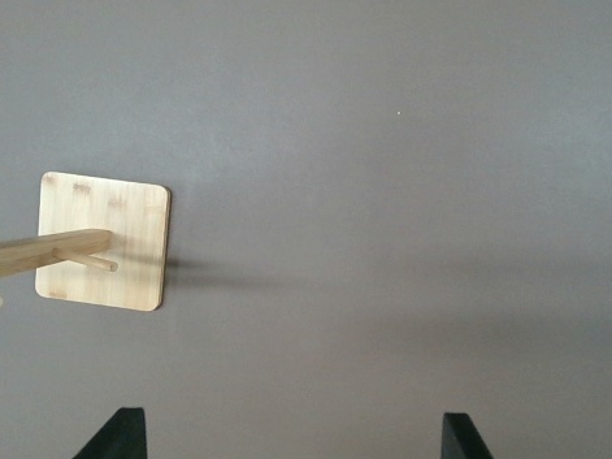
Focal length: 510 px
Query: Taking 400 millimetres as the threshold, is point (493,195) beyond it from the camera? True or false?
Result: true
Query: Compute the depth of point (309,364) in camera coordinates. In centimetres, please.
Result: Point (309,364) sits about 64.6 centimetres away.
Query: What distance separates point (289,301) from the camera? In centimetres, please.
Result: It's about 64.2 centimetres away.
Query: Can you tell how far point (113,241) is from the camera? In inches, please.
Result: I'd estimate 25.3 inches.
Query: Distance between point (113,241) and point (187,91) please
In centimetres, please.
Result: The distance is about 20.8 centimetres.
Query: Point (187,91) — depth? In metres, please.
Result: I'd say 0.632 metres.
